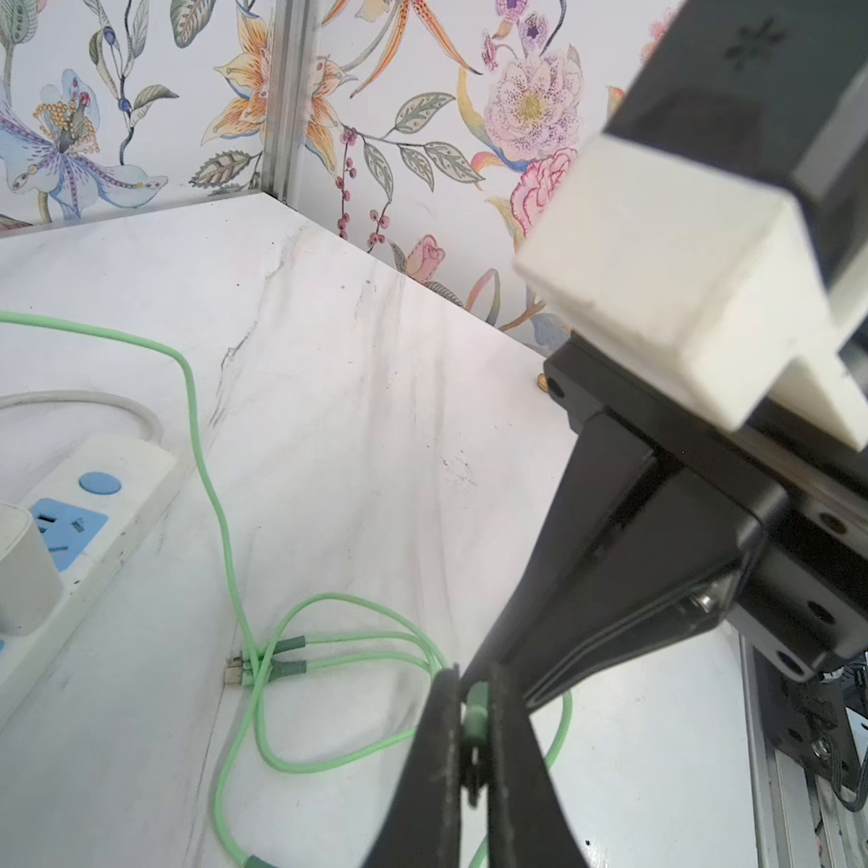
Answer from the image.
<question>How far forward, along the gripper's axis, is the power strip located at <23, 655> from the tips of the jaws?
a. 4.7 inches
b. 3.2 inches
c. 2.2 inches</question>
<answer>b</answer>
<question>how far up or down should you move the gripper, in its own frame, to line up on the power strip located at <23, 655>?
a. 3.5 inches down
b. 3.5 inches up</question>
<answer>a</answer>
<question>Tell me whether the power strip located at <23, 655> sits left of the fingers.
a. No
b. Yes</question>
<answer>b</answer>
